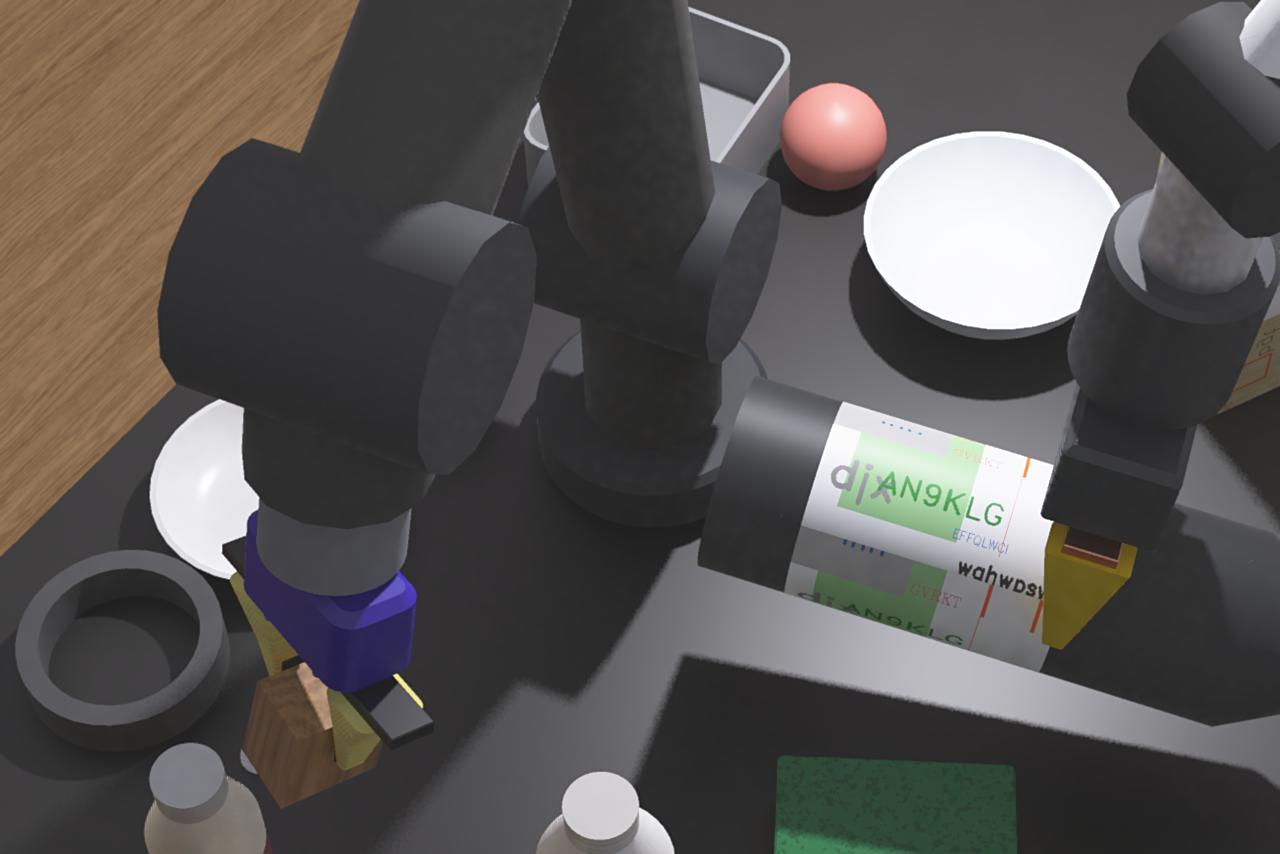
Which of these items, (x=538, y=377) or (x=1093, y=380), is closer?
(x=1093, y=380)

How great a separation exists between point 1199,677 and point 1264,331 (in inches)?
9.83

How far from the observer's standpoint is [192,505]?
132.6 cm

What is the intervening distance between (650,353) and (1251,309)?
344mm

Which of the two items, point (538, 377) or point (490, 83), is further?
point (538, 377)

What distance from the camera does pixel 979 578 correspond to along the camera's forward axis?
1.133 meters

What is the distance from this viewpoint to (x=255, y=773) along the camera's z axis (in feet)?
4.076

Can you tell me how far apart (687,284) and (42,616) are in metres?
0.350

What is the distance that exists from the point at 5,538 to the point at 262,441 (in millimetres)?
1548

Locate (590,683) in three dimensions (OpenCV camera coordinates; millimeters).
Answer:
(-23, 121, 1269)

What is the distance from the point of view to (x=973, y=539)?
3.714 ft

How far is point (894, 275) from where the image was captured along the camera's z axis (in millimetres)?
1388

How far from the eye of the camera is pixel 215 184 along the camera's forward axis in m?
0.879

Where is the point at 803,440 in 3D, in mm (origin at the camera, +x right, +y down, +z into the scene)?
(70, 6, 1148)

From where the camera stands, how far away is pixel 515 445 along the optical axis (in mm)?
1353

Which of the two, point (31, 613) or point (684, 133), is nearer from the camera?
point (684, 133)

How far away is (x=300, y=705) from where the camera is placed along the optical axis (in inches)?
39.65
